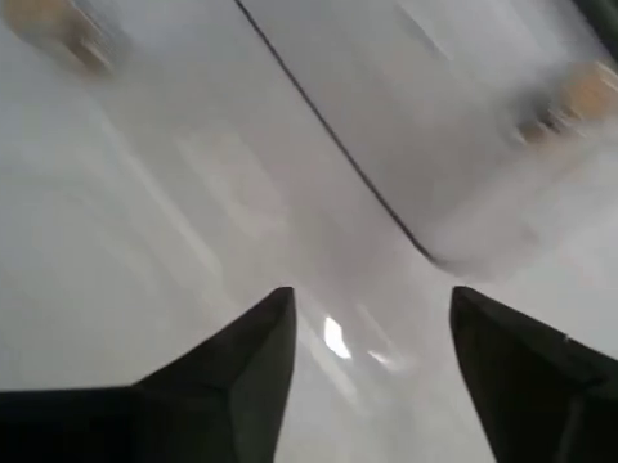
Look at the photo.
Q: If you stretched a string from the point at (x=328, y=36) straight to the point at (x=460, y=238), how long would it be (inches)? Roughly is fine. Don't use digits.
A: six inches
Q: distance camera the point at (x=299, y=211)
In inches, please. Roughly is fine. Don't use digits.
A: eleven inches
Q: depth from camera for the point at (x=295, y=383)
In inches, please. Roughly is fine. Don't use digits.
A: eleven inches
Q: What depth would a depth sensor at the camera report for the point at (x=303, y=405) (inches)? Roughly is fine. Don't use digits.
A: eleven inches
Q: how far is the point at (x=299, y=211) from the point at (x=295, y=383) in real life
In inches, please. Roughly is fine. Don't use digits.
A: five inches
Q: Can you estimate how far the point at (x=210, y=205) is from the point at (x=410, y=318) (inches)? Roughly is fine. Don't use digits.
A: six inches
Q: i need the depth for the point at (x=328, y=36)
In inches, please. Roughly is fine. Don't use digits.
A: eleven inches
